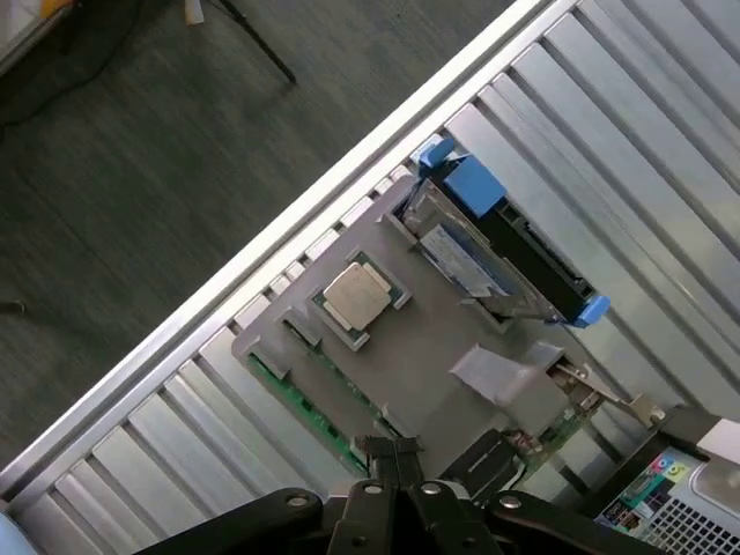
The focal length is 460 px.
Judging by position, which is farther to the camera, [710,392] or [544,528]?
[710,392]

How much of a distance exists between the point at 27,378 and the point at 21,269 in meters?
0.285

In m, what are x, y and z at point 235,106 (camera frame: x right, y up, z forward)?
(-0.361, 0.474, 1.221)

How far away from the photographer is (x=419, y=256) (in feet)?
1.227

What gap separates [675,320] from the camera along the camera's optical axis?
38.9 centimetres

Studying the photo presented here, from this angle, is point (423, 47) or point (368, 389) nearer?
point (368, 389)

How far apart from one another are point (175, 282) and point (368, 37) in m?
0.845

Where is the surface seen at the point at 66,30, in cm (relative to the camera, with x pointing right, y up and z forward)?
(-81.8, 68.2, 121.7)

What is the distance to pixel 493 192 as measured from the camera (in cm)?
22.3

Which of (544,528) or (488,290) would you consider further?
(488,290)

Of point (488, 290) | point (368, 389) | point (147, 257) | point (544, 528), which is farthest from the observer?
point (147, 257)

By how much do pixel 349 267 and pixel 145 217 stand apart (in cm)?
103.0

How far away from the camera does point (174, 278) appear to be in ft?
3.908

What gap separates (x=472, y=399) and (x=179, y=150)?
111.8 cm

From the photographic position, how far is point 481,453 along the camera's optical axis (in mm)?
328

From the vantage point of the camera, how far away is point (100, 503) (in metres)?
0.368

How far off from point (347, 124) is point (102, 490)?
1.060 meters

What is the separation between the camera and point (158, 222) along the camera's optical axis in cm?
119.8

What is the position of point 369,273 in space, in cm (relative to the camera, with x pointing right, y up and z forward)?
(0.0, 0.7, 36.1)

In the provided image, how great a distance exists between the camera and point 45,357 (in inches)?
46.29

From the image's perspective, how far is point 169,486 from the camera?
1.215 ft

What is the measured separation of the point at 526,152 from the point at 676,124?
5.35 inches

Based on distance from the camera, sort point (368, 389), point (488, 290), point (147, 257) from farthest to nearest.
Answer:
1. point (147, 257)
2. point (368, 389)
3. point (488, 290)
